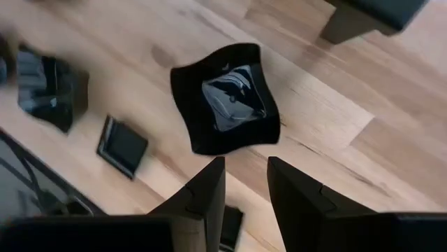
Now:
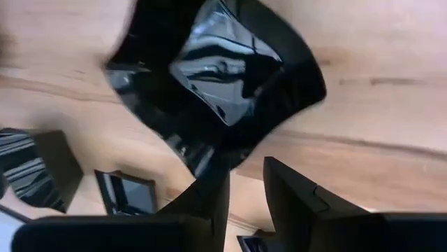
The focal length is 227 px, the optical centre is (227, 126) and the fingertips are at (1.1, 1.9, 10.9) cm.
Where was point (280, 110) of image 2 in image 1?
[253, 136]
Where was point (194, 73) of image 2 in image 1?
[213, 93]
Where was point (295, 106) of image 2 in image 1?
[262, 139]
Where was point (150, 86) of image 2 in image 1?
[186, 89]
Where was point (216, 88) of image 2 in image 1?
[221, 106]
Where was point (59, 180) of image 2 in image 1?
[74, 108]
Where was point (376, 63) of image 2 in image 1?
[304, 135]
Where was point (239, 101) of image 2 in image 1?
[231, 120]
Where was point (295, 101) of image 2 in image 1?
[262, 136]
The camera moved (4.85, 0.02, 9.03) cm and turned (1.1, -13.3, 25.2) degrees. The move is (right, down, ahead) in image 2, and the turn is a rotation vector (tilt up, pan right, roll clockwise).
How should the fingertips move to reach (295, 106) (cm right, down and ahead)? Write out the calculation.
Match in image 1: (262, 139)
Lens distortion: small
With the camera's turn undone = (262, 139) rotated by (-1.1, 13.3, -25.2) degrees = (321, 115)
Parallax in x = 321 - 295 = 26 px
Pixels from centre = 321 - 227 = 94 px
Depth = (focal length * move right - pixels from centre * move ahead) / parallax = (227 * 4.85 - 94 * 9.03) / 26 = (1100.95 - 848.82) / 26 = 252.13 / 26 = 9.7 cm
Right of the camera = (x - centre x) * depth / focal length = (295 - 227) * 9.7 / 227 = 2.9 cm
Down from the camera = (y - centre y) * depth / focal length = (106 - 126) * 9.7 / 227 = -0.9 cm
Offset = (right, down, depth) - fingertips = (2.9, -0.9, 9.7) - (1.1, 1.9, 10.9) = (1.8, -2.8, -1.2) cm
Would closing now pinch that exact spot? no
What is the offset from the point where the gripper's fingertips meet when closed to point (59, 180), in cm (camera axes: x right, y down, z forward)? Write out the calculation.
Match in image 1: (74, 108)
Lens distortion: small
With the camera's turn undone = (74, 108) rotated by (-1.1, 13.3, -25.2) degrees = (147, 163)
Parallax in x = 147 - 59 = 88 px
Pixels from centre = 147 - 227 = -80 px
Depth = (focal length * move right - pixels from centre * move ahead) / parallax = (227 * 4.85 - (-80) * 9.03) / 88 = (1100.95 - (-722.4)) / 88 = 1823.35 / 88 = 20.7 cm
Right of the camera ≈ -15.6 cm
Down from the camera ≈ 4.9 cm
Offset = (right, down, depth) - fingertips = (-15.6, 4.9, 20.7) - (1.1, 1.9, 10.9) = (-16.7, 3.0, 9.8) cm
Would closing now pinch that exact spot? no
